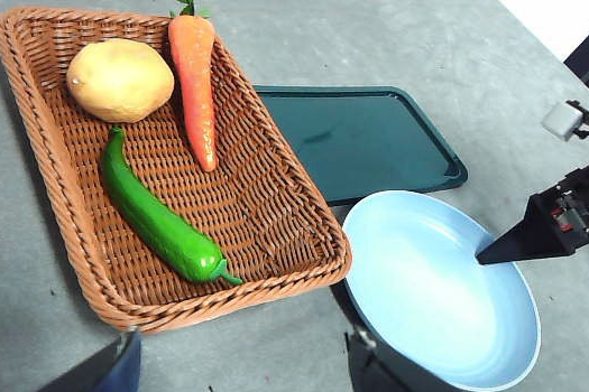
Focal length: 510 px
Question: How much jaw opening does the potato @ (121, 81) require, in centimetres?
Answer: 7.5 centimetres

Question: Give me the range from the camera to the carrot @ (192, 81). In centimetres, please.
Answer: 43.0 centimetres

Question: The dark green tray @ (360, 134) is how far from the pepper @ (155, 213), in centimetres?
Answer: 30.2 centimetres

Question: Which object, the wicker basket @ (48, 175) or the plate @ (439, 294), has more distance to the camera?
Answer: The plate

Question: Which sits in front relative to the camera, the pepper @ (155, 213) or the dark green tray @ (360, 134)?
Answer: The pepper

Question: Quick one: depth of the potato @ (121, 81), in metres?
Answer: 0.385 metres

